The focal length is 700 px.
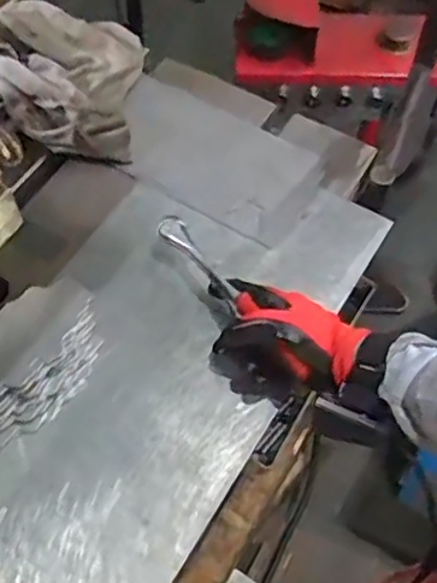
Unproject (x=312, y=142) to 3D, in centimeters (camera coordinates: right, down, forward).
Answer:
(10.8, -17.0, 80.6)

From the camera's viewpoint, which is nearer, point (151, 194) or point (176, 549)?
point (176, 549)

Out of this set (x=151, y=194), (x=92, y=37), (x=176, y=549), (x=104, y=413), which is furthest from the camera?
(x=92, y=37)

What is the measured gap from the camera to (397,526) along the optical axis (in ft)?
5.116

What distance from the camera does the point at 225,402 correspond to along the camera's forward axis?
62.9 cm

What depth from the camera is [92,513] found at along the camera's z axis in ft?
1.894

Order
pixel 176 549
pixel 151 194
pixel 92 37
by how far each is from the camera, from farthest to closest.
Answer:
pixel 92 37 > pixel 151 194 > pixel 176 549

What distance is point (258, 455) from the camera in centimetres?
84.5

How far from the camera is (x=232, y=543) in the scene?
1307mm

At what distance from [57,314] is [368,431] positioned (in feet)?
0.965

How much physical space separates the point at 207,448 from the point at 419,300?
60.00 inches

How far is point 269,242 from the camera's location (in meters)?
0.729

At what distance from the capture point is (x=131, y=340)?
66.5 cm

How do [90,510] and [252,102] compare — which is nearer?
[90,510]

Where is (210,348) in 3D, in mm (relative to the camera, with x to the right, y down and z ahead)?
(-8, 54, 654)

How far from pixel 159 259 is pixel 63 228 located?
121 millimetres

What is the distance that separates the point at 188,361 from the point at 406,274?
4.685ft

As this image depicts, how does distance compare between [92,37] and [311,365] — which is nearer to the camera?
[311,365]

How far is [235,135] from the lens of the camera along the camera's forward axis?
790 mm

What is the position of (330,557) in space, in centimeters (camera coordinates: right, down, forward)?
(21.4, 50.7, 131.9)

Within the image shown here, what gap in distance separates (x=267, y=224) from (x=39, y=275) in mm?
243

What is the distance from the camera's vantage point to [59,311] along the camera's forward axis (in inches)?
25.03

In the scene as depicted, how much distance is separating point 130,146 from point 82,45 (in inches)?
6.57
